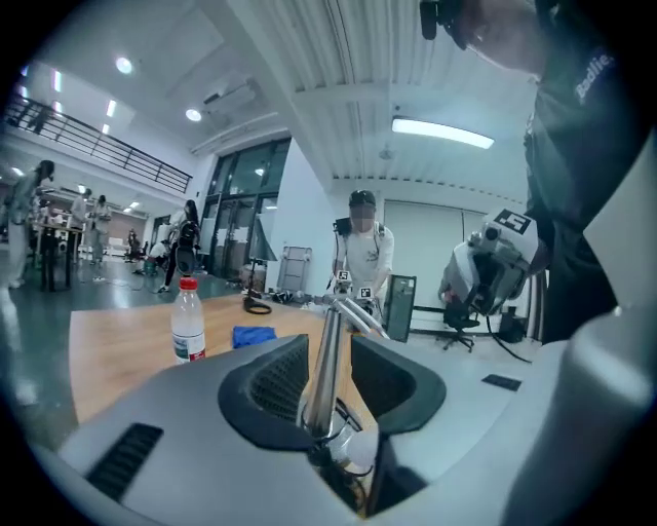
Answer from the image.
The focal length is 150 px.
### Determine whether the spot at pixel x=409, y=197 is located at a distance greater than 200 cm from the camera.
Yep

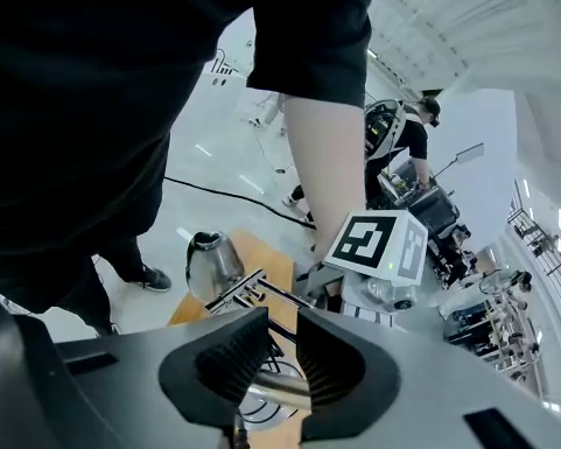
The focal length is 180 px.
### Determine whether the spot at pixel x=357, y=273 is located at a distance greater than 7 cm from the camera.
Yep

